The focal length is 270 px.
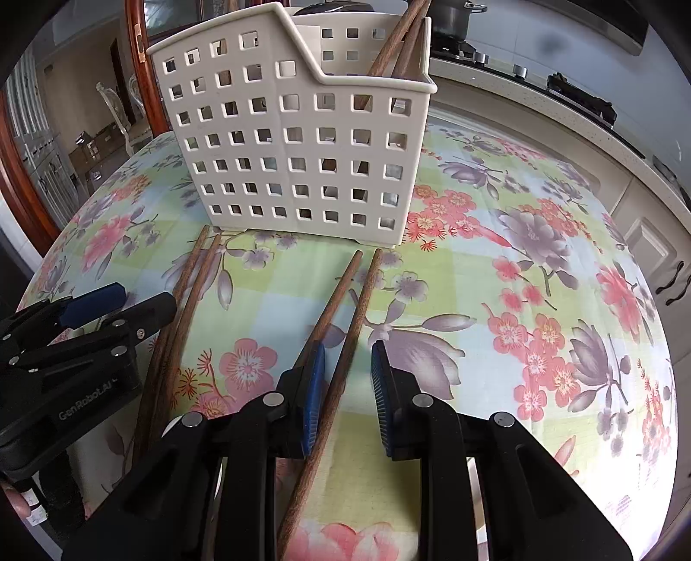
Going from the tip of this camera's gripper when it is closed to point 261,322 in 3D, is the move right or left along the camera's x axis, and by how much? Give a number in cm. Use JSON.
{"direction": "left", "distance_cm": 4.9}

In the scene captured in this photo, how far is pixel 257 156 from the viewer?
0.129 m

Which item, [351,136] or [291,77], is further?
[351,136]

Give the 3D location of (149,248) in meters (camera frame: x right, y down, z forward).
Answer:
(-0.170, -0.032, 0.181)

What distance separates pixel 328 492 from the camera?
0.300 feet

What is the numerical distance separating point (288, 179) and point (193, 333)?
10.5 centimetres

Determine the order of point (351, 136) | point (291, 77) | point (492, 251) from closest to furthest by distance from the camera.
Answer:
point (291, 77) → point (351, 136) → point (492, 251)

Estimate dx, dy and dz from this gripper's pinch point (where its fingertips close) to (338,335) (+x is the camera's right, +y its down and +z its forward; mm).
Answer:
(-6, -10, 9)

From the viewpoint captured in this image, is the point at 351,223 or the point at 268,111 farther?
the point at 351,223

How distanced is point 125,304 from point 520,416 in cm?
26.6

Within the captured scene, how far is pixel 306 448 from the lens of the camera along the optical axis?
6.8 cm

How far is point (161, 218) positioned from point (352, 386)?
22.7 centimetres

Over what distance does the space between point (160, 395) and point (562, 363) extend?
24.0cm

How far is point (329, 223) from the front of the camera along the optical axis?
0.162 metres

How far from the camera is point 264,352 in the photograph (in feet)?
0.433

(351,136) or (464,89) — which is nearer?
(351,136)

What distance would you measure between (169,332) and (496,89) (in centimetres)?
60.7

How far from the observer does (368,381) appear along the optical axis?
123 mm

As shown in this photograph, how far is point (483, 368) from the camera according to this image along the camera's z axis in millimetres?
125

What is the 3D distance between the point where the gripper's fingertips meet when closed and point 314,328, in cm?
2.5

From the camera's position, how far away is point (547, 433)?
9.9cm

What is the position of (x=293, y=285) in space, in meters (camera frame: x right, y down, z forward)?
(-0.032, 0.000, 0.157)

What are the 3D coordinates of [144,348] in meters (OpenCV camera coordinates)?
(-0.127, 0.040, 0.128)

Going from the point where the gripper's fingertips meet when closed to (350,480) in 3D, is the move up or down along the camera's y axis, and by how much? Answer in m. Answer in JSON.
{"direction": "down", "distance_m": 0.050}

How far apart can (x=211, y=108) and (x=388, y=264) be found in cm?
14.1

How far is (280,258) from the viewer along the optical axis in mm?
169

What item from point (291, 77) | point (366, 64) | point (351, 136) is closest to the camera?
point (291, 77)
